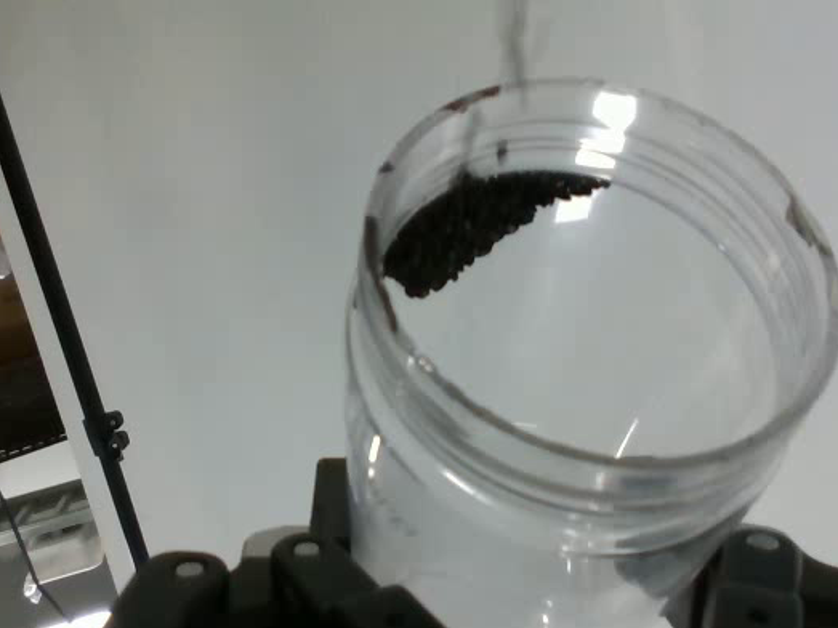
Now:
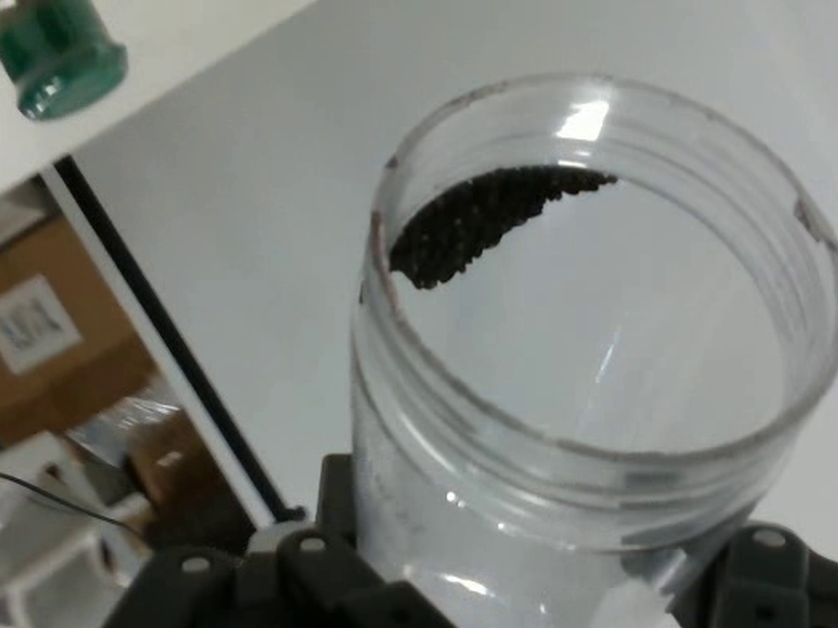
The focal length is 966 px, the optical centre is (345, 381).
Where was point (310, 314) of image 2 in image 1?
[175, 224]
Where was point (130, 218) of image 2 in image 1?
[9, 66]
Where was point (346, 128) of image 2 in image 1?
[263, 47]
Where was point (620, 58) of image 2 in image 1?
[542, 66]
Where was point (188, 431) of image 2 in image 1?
[9, 304]
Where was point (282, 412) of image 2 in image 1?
[120, 314]
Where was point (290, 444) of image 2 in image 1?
[120, 349]
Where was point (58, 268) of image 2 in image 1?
out of view
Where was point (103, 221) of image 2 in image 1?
out of view
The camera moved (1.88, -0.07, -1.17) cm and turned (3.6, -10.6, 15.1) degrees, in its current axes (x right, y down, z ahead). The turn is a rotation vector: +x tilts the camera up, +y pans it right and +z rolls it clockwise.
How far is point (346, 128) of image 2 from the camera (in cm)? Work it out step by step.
Match in image 1: (263, 47)
Lens distortion: small
With the camera's turn undone = (263, 47) rotated by (-3.6, 10.6, -15.1) degrees = (366, 124)
Parallax in x = 366 - 346 = 20 px
Pixels from centre = 366 - 345 = 21 px
Depth = (focal length * move right - pixels from centre * move ahead) / parallax = (966 * 1.88 - 21 * (-1.17)) / 20 = (1816.08 - (-24.57)) / 20 = 1840.65 / 20 = 92.0 cm
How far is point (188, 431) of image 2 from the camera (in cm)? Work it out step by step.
Match in image 1: (9, 304)
Lens distortion: small
With the camera's turn undone = (9, 304) rotated by (-3.6, 10.6, -15.1) degrees = (197, 430)
Parallax in x = 197 - 188 = 9 px, too small to triangulate
Depth ~ 161.0 cm
